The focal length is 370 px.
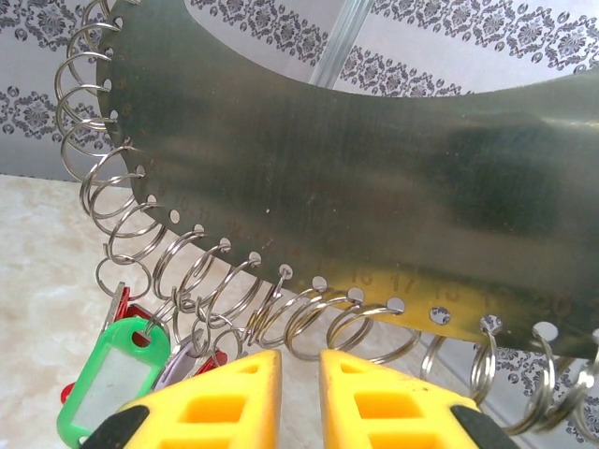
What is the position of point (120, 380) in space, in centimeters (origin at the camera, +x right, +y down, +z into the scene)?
(-5.3, 4.4, 10.7)

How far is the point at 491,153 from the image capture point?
0.234 feet

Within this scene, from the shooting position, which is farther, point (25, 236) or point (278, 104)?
point (25, 236)

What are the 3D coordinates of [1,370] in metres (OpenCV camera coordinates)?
(-0.230, 0.110, 0.281)

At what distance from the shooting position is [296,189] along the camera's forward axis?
0.297 feet

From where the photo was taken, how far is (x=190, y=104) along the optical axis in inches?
4.00

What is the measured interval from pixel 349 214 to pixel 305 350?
402 mm

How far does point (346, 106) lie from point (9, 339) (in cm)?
35.9

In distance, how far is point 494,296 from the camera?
74 millimetres

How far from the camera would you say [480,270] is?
7.5 centimetres

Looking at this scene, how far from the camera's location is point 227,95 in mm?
96

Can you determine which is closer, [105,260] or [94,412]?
[94,412]

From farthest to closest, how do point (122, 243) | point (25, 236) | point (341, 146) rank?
point (122, 243) > point (25, 236) > point (341, 146)

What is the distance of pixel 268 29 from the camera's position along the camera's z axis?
67.2cm

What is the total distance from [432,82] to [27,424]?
697 millimetres

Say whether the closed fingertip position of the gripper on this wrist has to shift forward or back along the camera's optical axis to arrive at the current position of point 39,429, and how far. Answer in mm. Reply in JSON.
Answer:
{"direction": "forward", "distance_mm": 166}

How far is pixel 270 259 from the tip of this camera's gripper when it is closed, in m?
0.029

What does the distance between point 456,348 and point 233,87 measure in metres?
0.606

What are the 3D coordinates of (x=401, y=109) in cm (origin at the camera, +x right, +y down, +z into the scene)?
(2.1, -2.5, 7.8)

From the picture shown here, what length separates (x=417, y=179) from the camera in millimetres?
78

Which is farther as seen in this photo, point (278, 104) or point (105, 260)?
point (105, 260)

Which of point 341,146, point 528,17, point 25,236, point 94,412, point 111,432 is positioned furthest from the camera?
point 528,17

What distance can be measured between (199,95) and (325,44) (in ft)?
2.469

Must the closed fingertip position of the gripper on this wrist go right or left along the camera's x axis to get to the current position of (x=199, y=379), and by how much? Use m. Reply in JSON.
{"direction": "left", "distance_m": 0.021}

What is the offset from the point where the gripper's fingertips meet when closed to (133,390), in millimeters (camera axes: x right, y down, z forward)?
(-50, 13, 15)

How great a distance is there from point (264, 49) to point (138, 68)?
2.143 feet

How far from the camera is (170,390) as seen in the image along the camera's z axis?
0.070 metres
